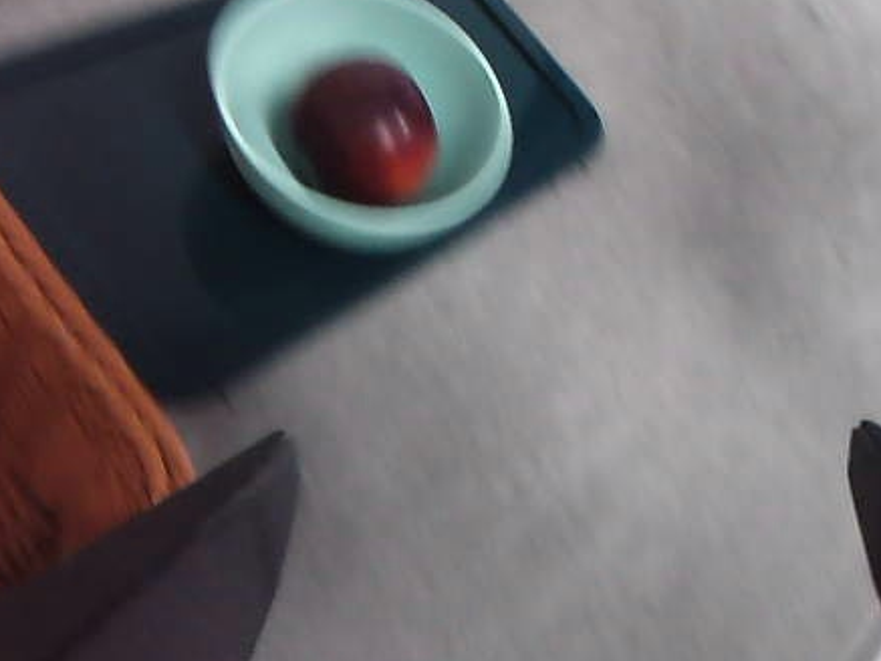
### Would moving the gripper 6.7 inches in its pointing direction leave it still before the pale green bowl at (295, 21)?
yes

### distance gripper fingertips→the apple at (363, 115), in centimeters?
Approximately 27.7 centimeters.

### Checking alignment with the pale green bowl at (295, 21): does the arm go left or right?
Confirmed: left.

